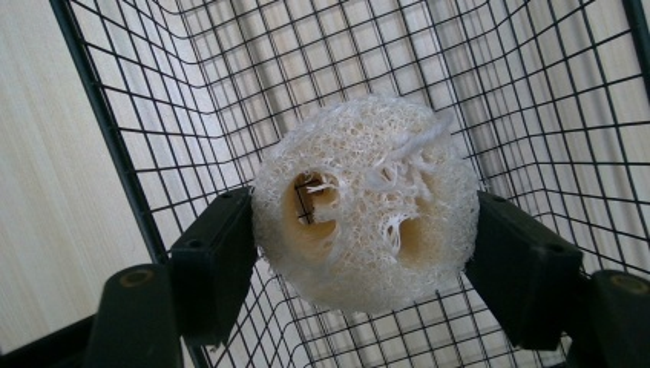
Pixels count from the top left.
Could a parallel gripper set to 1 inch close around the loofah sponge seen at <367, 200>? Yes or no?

No

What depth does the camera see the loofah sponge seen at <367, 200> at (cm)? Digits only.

7.3

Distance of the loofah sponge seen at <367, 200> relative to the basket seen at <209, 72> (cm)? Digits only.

13.4

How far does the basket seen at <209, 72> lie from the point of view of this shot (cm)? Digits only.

17.1

